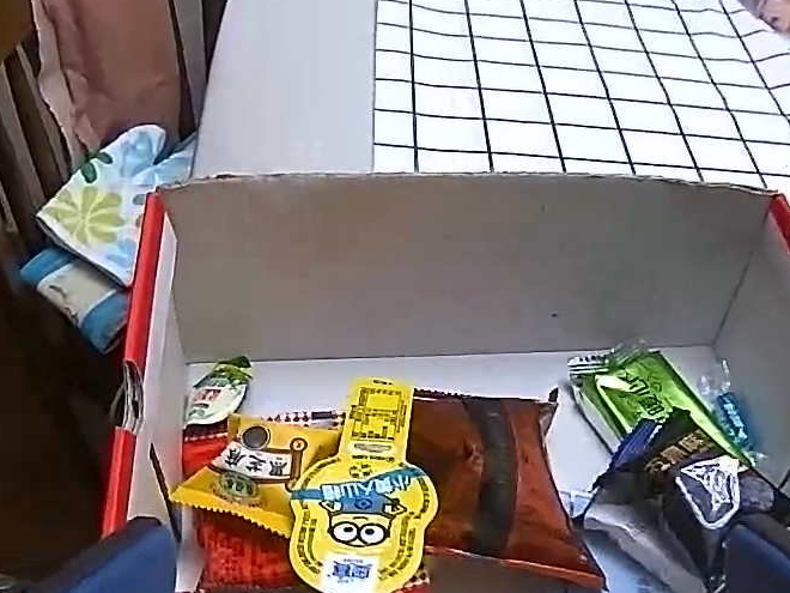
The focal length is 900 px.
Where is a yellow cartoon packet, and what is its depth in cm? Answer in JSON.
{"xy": [365, 506], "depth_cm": 31.3}
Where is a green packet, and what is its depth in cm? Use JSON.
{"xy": [625, 386], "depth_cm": 40.8}
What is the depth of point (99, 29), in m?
0.763
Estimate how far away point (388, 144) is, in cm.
55.3
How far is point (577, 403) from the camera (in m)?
0.420
